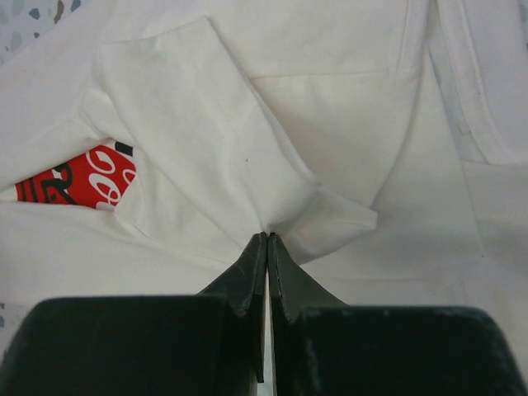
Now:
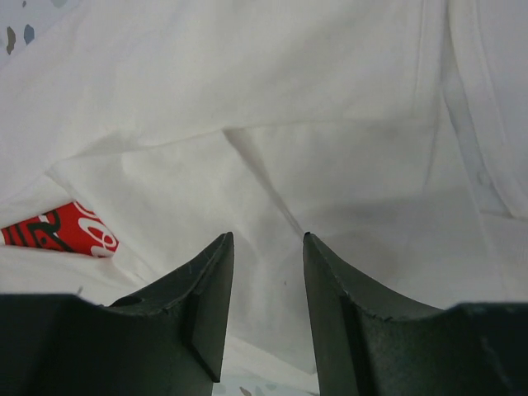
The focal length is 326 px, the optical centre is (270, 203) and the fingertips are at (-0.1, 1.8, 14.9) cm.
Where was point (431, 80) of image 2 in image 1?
[417, 34]
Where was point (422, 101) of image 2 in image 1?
[408, 53]
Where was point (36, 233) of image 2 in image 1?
[48, 190]
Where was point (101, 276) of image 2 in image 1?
[103, 227]
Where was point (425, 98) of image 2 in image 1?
[410, 51]
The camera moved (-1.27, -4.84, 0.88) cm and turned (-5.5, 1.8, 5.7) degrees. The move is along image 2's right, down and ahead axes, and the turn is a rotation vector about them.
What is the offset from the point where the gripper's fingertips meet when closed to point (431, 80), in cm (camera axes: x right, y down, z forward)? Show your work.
Match in image 1: (417, 34)
Lens distortion: small
Without the rotation = (417, 34) rotated by (5.5, -1.8, -5.7) degrees = (393, -20)
Shift in y = -20 - 80 = -100 px
Pixels from centre = -20 - 203 = -223 px
Depth = (focal length * move down - pixels from centre * move ahead) / shift = (326 * (-4.84) - (-223) * 0.88) / (-100) = (-1577.84 - (-196.24)) / (-100) = -1381.6 / (-100) = 13.8 cm
Right of the camera = (x - centre x) * depth / focal length = (431 - 270) * 13.8 / 326 = 6.8 cm
Down from the camera = (y - centre y) * depth / focal length = (80 - 203) * 13.8 / 326 = -5.2 cm
Offset = (right, down, depth) - fingertips = (6.8, -5.2, 13.8) - (-0.1, 1.8, 14.9) = (6.9, -7.0, -1.1) cm
Would the fingertips close on that exact spot? no
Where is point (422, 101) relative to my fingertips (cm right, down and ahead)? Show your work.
Match in image 1: (408, 53)
Lens distortion: small
Without the rotation = (408, 53) rotated by (5.5, -1.8, -5.7) degrees = (385, 2)
Shift in y = 2 - 101 = -99 px
Pixels from centre = 2 - 203 = -201 px
Depth = (focal length * move down - pixels from centre * move ahead) / shift = (326 * (-4.84) - (-201) * 0.88) / (-99) = (-1577.84 - (-176.88)) / (-99) = -1400.96 / (-99) = 14.2 cm
Right of the camera: about 6.7 cm
Down from the camera: about -4.5 cm
Offset = (right, down, depth) - fingertips = (6.7, -4.5, 14.2) - (-0.1, 1.8, 14.9) = (6.8, -6.3, -0.7) cm
Would the fingertips close on that exact spot? no
